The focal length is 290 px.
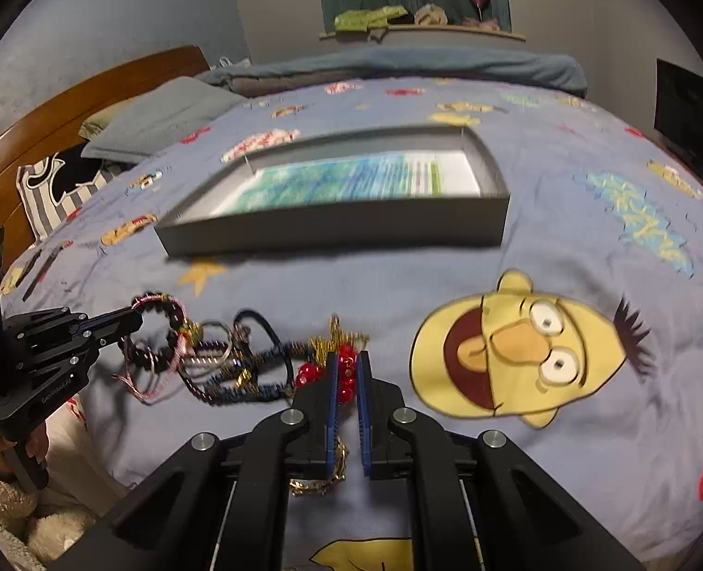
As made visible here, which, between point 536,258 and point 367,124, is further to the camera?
point 367,124

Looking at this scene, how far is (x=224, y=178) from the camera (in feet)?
1.048

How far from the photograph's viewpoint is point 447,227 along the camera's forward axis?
161 millimetres

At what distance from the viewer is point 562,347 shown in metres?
0.118

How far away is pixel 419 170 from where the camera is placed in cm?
26.6

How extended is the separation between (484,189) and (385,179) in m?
0.098

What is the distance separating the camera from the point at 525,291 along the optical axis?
0.457 feet

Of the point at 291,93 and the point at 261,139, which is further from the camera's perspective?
the point at 291,93

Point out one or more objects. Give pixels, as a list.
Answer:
- wooden headboard [70,104]
- gold chain [341,459]

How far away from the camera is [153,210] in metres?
0.376

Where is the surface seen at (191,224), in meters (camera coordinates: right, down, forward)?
(-0.130, -0.050, 0.203)

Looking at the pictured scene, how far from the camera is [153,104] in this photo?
0.761 m

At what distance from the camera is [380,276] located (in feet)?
0.552

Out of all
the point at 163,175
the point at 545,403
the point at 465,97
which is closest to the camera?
the point at 545,403

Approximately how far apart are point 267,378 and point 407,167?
0.237 m

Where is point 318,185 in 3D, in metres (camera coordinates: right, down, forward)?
(-0.033, -0.102, 0.280)

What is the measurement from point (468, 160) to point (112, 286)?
1.345 feet

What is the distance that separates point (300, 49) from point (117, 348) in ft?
8.345
